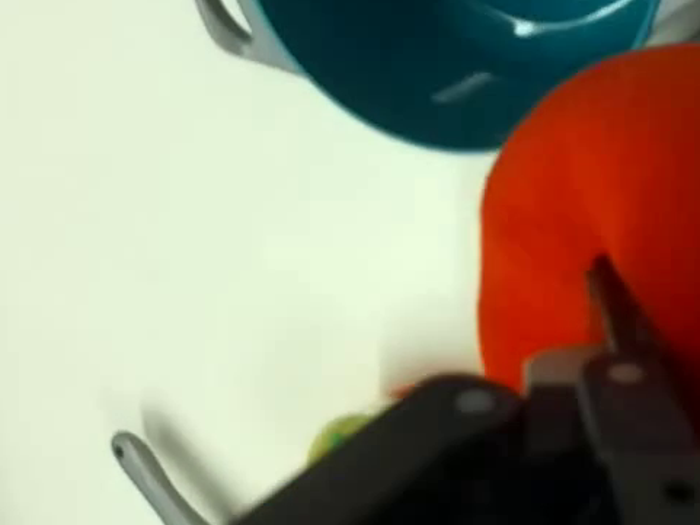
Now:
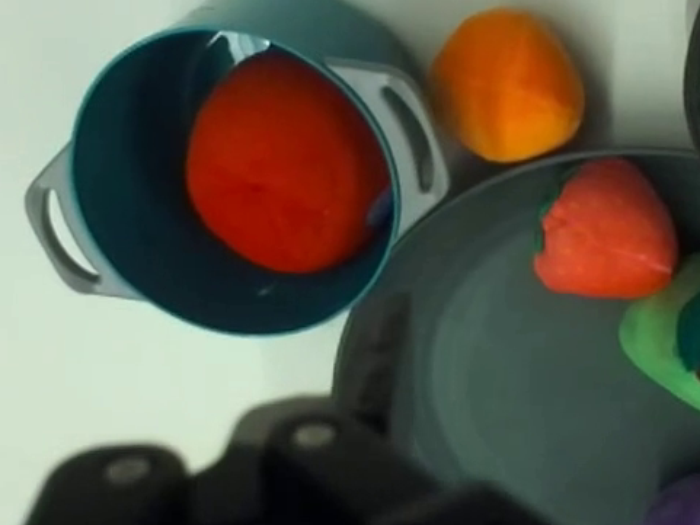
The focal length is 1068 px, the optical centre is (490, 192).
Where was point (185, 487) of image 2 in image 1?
on the gripper
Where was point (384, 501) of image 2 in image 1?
on the gripper
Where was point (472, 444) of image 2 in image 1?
out of view
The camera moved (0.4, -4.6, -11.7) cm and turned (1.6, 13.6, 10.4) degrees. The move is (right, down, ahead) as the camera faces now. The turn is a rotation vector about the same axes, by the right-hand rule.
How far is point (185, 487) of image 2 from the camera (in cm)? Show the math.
Same point in image 1: it moves with the camera, so can't triangulate
Depth by eye ≈ 10.9 cm
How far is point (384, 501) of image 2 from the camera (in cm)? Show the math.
Same point in image 1: it moves with the camera, so can't triangulate
Depth by eye ≈ 10.1 cm
